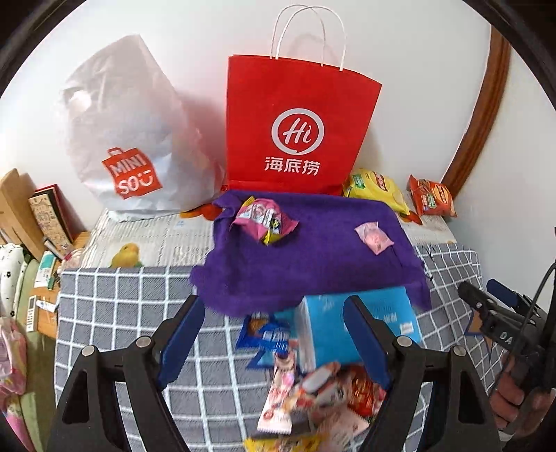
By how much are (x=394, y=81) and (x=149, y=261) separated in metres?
0.611

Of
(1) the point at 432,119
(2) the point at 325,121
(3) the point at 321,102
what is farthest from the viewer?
(1) the point at 432,119

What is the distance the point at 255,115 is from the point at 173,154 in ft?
0.439

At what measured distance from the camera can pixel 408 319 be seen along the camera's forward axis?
226 millimetres

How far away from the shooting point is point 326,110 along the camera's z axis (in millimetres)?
273

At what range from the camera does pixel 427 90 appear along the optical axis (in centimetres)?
32.3

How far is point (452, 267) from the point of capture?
1.210 feet

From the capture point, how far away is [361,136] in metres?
0.306

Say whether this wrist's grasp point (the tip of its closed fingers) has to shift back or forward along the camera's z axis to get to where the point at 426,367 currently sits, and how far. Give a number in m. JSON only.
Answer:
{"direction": "back", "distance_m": 0.076}

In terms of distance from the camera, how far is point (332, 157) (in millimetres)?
341

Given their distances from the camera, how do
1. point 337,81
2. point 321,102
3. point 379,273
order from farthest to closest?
point 379,273
point 321,102
point 337,81

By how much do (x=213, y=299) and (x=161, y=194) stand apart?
19.7 centimetres

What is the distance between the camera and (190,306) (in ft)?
0.306

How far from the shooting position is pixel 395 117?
39.3 centimetres

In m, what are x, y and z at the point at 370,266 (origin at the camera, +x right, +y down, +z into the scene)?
(0.165, 0.042, 0.340)

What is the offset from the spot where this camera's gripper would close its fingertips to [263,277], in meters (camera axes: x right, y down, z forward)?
(-0.016, 0.017, 0.171)

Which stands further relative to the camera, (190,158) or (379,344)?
(190,158)

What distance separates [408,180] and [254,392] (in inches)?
25.73

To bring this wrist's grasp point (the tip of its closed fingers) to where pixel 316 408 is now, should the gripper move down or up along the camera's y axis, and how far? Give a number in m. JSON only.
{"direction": "down", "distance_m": 0.121}

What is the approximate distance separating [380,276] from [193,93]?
1.581ft

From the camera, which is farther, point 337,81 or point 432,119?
point 432,119

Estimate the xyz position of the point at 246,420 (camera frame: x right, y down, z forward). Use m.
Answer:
(-0.032, 0.206, 0.181)

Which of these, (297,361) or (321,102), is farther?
(321,102)

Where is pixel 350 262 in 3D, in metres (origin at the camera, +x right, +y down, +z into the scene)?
(0.128, 0.035, 0.343)

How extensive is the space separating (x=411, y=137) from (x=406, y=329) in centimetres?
48.7

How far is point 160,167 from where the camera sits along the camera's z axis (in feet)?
0.896

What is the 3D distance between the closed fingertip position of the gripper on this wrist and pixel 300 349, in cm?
15.4
